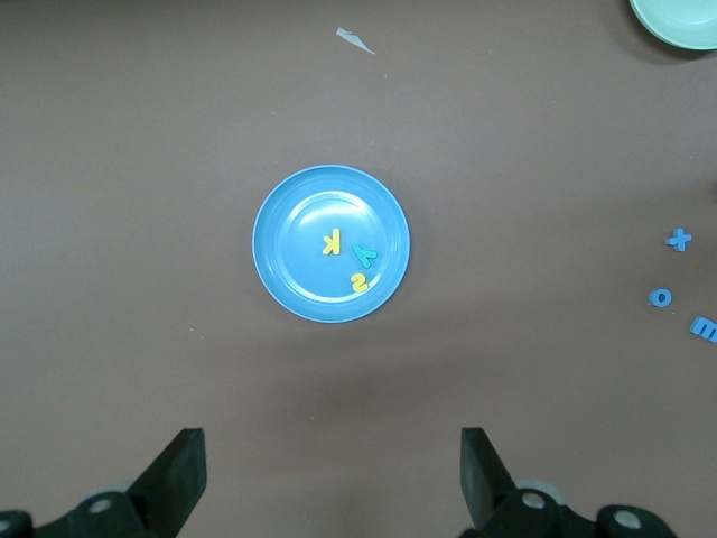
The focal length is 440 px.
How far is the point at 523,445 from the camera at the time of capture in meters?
0.591

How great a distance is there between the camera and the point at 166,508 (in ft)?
0.396

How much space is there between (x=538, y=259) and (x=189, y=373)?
48.9 centimetres

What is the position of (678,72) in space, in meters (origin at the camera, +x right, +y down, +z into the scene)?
(0.399, -0.254, 0.543)

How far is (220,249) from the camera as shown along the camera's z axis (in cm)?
56.9

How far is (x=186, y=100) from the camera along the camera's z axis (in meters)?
0.550

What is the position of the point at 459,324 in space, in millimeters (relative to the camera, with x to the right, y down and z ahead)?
(130, 67, 576)

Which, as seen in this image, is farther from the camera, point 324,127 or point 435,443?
point 435,443

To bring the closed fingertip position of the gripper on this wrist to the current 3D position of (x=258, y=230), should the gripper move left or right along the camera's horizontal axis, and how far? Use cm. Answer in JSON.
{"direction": "left", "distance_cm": 12.0}

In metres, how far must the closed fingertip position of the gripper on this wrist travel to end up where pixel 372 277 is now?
0.403

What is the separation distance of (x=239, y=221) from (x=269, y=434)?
0.955 feet

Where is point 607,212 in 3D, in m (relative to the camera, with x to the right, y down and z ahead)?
(0.319, -0.080, 0.560)

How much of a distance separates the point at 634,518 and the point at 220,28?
62.3cm

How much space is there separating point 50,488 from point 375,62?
72.7 cm

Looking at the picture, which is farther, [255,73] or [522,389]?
[522,389]

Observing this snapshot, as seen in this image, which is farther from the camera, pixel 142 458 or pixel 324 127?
pixel 142 458

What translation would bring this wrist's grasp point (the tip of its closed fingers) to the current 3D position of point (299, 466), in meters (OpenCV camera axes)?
(-0.076, 0.204, 0.433)

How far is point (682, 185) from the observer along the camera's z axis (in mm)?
556

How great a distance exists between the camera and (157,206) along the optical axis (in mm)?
564

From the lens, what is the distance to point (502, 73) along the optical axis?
0.545 m

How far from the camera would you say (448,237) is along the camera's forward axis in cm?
56.5

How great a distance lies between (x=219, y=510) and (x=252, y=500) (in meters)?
0.050

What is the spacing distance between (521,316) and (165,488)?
20.74 inches

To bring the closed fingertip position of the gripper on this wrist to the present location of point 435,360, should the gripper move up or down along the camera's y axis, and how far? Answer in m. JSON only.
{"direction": "down", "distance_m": 0.053}

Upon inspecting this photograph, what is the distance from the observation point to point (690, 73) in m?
0.543
